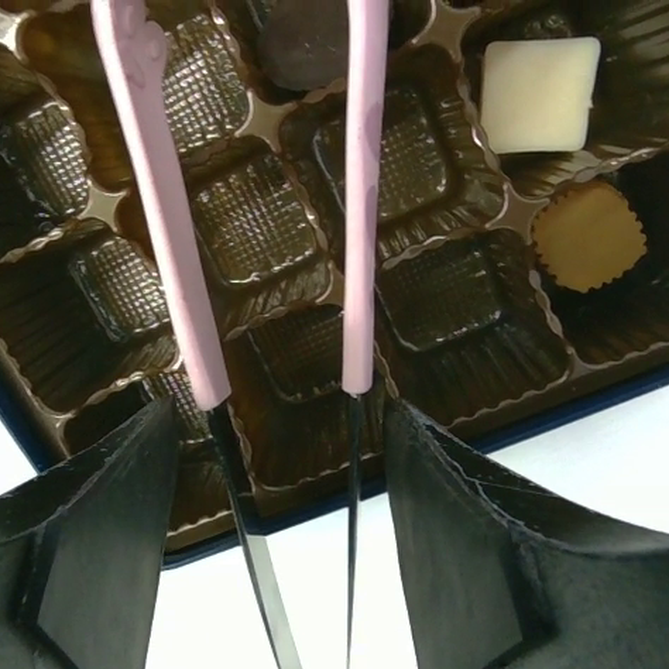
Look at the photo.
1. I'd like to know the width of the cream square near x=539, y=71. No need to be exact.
About 3 centimetres.
